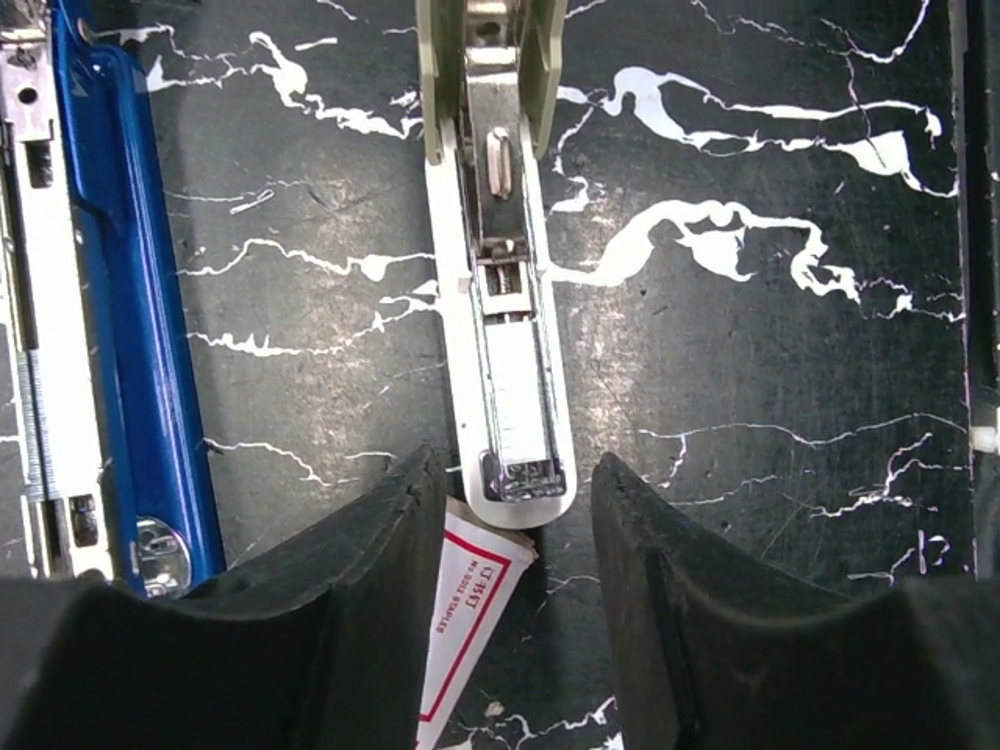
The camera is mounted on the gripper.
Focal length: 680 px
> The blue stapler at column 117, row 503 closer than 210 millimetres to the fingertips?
yes
